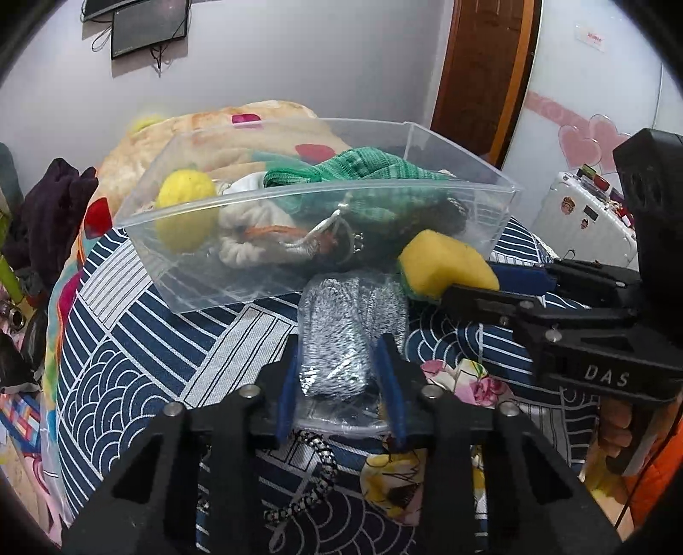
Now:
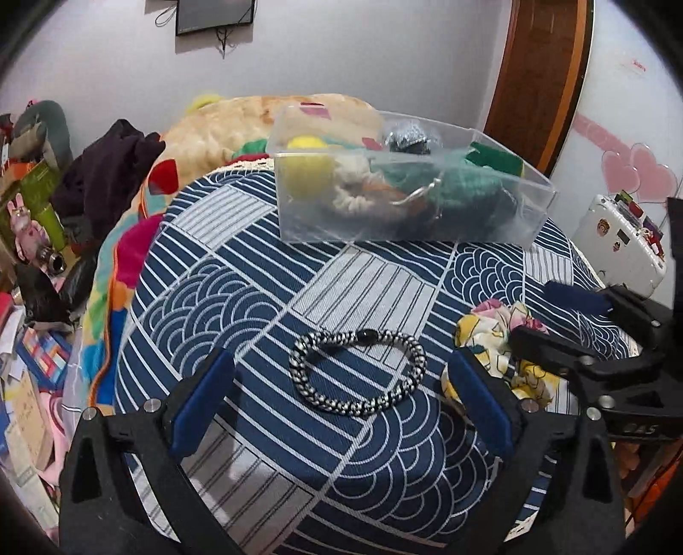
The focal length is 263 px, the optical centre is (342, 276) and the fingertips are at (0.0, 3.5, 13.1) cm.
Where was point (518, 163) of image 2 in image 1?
[467, 158]
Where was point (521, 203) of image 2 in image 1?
[472, 212]
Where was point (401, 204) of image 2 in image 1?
[299, 245]
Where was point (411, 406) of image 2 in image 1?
[327, 509]
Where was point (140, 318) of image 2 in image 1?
[62, 411]
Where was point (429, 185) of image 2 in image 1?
[333, 214]
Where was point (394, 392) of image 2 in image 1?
[306, 496]
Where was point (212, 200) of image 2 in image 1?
[114, 261]
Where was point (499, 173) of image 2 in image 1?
[432, 182]
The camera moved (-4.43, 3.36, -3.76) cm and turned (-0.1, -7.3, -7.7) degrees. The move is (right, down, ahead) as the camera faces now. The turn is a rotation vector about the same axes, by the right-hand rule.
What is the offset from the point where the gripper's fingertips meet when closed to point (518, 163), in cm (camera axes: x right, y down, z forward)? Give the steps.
Same point in image 1: (467, 158)
Lens distortion: too large to triangulate
Depth by eye ≈ 19.7 cm
Right of the camera ≈ 17.3 cm
Down from the camera ≈ -11.1 cm
Offset = (right, down, depth) − fingertips = (17.3, -11.1, 19.7) − (0.0, 3.5, 13.1) = (17.3, -14.6, 6.6) cm
Is that point where the fingertips would close? no
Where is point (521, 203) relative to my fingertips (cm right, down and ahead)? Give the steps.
Same point in image 1: (472, 212)
Lens distortion: too large to triangulate
Depth by eye ≈ 18.2 cm
Right of the camera ≈ 15.5 cm
Down from the camera ≈ -6.2 cm
Offset = (right, down, depth) − fingertips = (15.5, -6.2, 18.2) − (0.0, 3.5, 13.1) = (15.5, -9.7, 5.1) cm
Is that point where the fingertips would close? no
